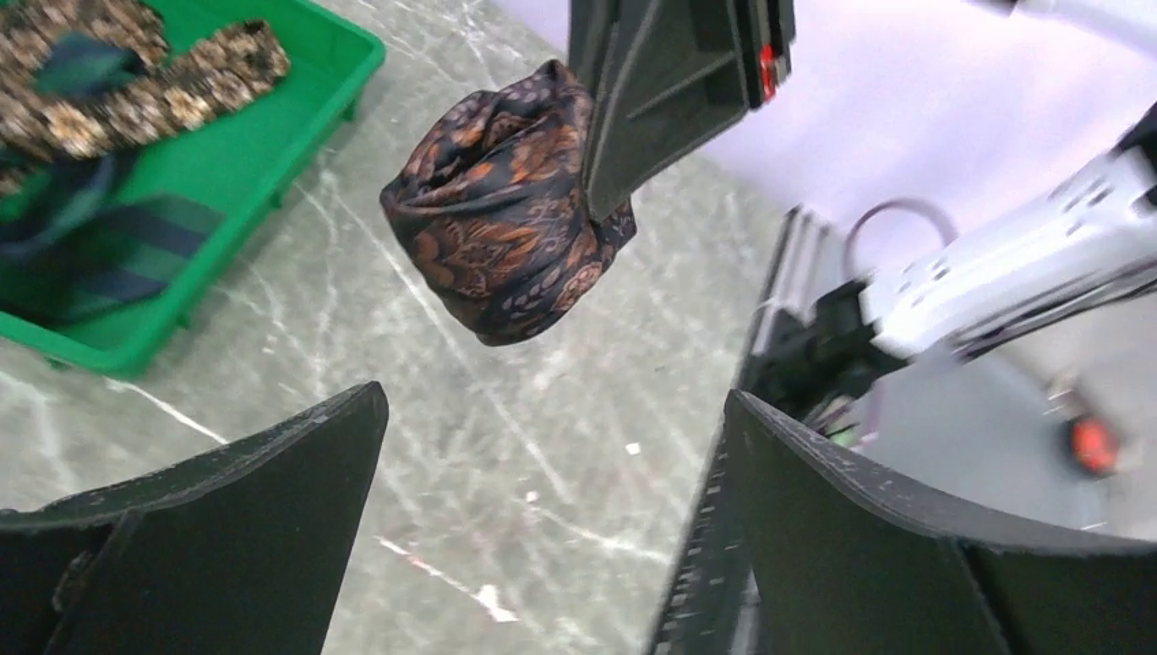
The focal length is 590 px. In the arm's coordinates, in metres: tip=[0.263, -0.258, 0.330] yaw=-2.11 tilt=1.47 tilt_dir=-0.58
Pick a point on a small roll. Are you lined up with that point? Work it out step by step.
Small roll: pixel (504, 242)
Going straight down, the gripper lands at: (369, 588)
Gap right in the picture ~ -0.017 m (measured in the arm's xy plane; from this camera angle, the point appears right of the landing spot)
Gap up in the picture ~ 0.044 m
Picture right, in the arm's axes = (cos(yaw), sin(yaw)) = (cos(-2.11), sin(-2.11)) = (-0.513, -0.858)
Picture up, in the arm's axes = (-sin(yaw), cos(yaw)) = (0.858, -0.513)
Move = gap right * picture right + gap up * picture up = -0.017 * (-0.513, -0.858) + 0.044 * (0.858, -0.513) = (0.046, -0.008) m
Target = tip + move = (0.263, -0.258) + (0.046, -0.008) = (0.309, -0.266) m
Distance to move = sqrt(0.046**2 + (-0.008)**2) = 0.047 m
Lined up (within 0.02 m)? 0.047 >= 0.02, so no
